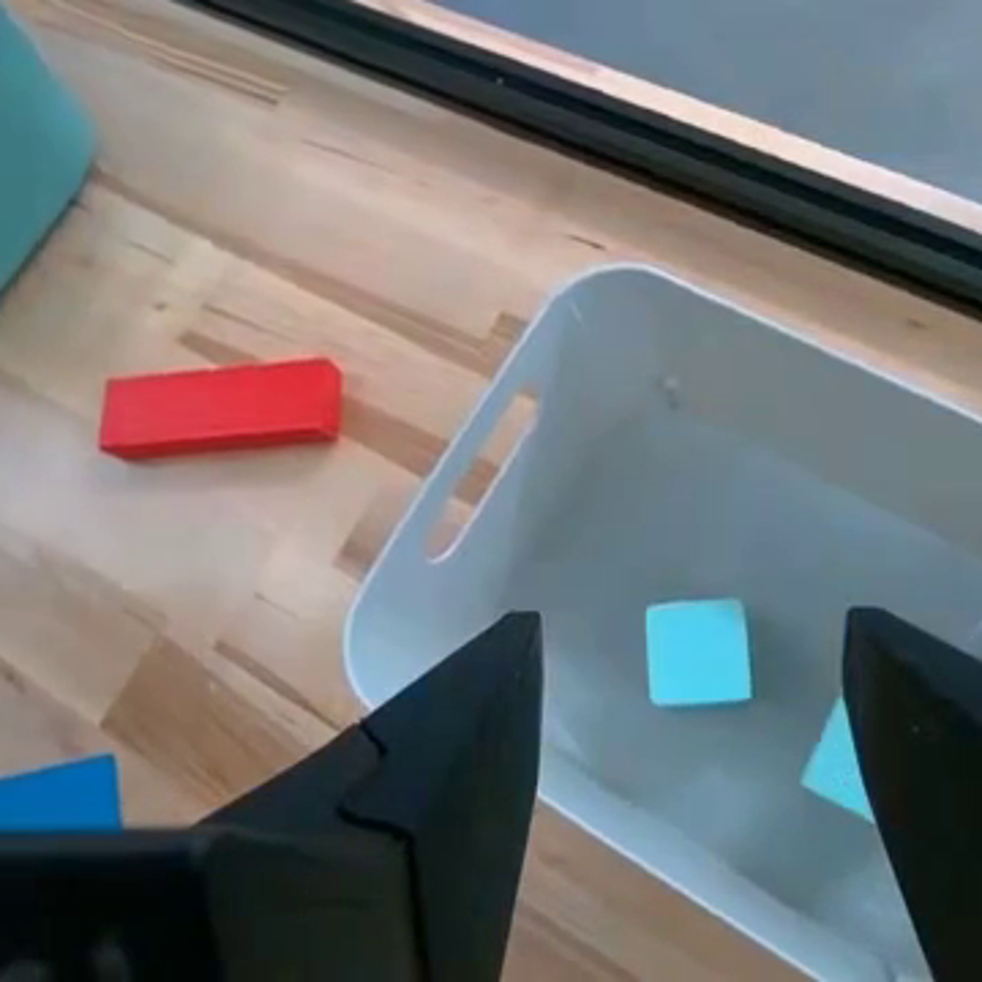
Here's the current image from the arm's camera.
**To reach the light teal block seen at (830, 776) in this image, which way should the short red bar go vertically?
a) up
b) down**
b

**Name the horizontal direction in the image that the short red bar should be moved to align with the gripper.
a) left
b) right**
b

**Would the gripper fingertips overshoot the short red bar given a forward move of 500 millimeters?
a) Yes
b) No**
a

**The short red bar doesn't move. Which way, right or left, does the light teal block seen at (830, 776) need to travel in the image to reach it?
a) left
b) right**
a

**Against the light teal block seen at (830, 776), is the small light teal cube seen at (696, 628) down or up in the picture?
a) down
b) up**
b

**Which way sideways should the small light teal cube seen at (696, 628) move so that it sits halfway across the photo horizontally?
a) left
b) right**
a

**Would the gripper's fingertips be past the small light teal cube seen at (696, 628) after a 85 millimeters push forward?
a) Yes
b) No**
b

